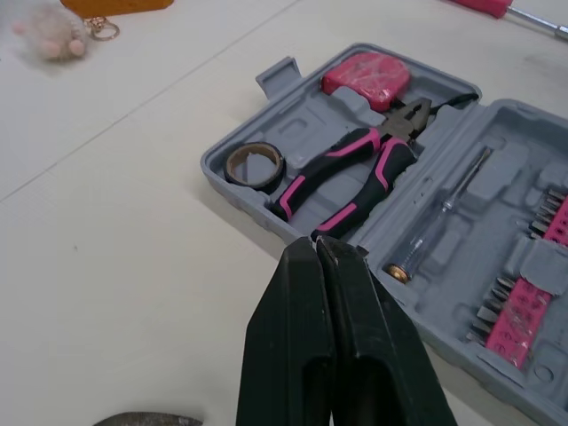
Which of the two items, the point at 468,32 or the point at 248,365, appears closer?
the point at 248,365

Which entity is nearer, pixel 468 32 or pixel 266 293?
pixel 266 293

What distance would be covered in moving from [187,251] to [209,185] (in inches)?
2.07

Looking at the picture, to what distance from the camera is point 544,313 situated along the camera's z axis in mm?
172

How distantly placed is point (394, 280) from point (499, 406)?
0.231ft

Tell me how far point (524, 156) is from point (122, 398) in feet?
0.91

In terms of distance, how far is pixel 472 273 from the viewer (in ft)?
0.64

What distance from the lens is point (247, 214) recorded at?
8.98 inches

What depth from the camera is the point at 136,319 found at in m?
0.19

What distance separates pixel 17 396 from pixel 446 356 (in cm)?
20.9

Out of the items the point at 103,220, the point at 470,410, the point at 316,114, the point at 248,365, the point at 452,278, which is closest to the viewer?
the point at 248,365

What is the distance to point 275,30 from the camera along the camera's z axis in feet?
1.21

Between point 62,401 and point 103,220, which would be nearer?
point 62,401

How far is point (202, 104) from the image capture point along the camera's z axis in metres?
0.30

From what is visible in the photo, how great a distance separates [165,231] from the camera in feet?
0.73

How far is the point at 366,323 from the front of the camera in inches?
2.42

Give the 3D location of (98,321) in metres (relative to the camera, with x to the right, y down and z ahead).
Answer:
(-0.103, 0.058, 0.192)

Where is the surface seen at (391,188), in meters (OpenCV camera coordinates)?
(0.066, -0.017, 0.218)

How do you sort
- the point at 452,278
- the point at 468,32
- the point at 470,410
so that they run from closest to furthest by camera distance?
1. the point at 470,410
2. the point at 452,278
3. the point at 468,32

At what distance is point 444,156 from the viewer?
227mm

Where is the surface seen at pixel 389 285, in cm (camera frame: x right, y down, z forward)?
(5.3, 3.5, 17.8)

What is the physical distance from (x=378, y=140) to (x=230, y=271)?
0.13m

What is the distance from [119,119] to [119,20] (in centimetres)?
18.0
